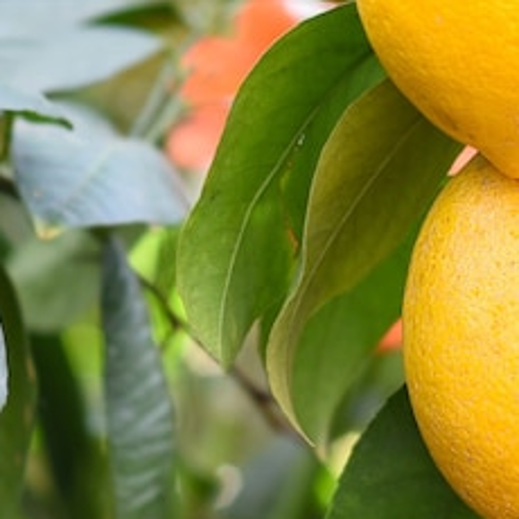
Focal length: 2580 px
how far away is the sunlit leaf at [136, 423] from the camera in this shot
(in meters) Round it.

0.65 m

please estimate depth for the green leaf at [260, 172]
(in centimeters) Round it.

58 cm

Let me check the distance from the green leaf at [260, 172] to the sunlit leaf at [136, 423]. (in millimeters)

100 mm

